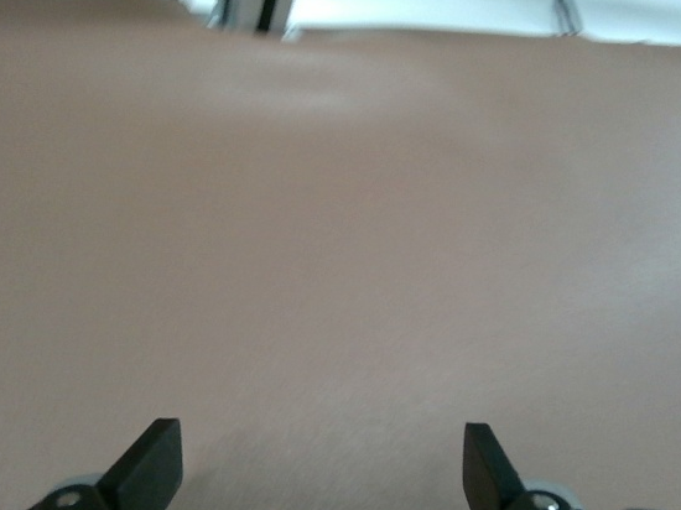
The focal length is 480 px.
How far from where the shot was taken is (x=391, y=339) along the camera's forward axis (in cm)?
24.9

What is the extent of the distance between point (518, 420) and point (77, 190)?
0.823 feet

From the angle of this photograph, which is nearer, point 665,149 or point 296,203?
point 296,203

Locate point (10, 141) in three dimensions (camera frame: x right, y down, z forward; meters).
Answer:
(-0.160, -0.055, 0.237)

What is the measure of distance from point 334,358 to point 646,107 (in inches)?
22.06

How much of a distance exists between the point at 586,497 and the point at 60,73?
1.186ft

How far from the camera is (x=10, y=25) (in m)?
0.282

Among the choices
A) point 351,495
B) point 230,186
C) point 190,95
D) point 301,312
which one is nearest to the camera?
point 351,495

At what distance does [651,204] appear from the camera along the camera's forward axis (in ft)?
1.438

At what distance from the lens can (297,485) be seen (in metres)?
0.191

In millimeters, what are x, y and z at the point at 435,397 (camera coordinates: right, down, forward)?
(48, 72, 237)

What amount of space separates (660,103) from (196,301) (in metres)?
0.640

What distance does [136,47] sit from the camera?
0.309m

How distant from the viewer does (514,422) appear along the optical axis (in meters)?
0.245

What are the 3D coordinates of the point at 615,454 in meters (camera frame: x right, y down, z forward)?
(0.153, 0.111, 0.256)

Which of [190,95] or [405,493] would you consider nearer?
[405,493]

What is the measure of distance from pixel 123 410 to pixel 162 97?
189 mm

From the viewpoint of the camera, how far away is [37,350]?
0.188m

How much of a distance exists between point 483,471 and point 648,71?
727 millimetres

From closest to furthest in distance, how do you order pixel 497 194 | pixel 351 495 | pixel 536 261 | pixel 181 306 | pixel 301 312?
pixel 351 495 < pixel 181 306 < pixel 301 312 < pixel 536 261 < pixel 497 194

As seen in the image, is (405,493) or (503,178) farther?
(503,178)

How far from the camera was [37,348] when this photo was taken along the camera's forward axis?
0.188 m

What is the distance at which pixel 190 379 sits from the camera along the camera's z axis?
0.201 m
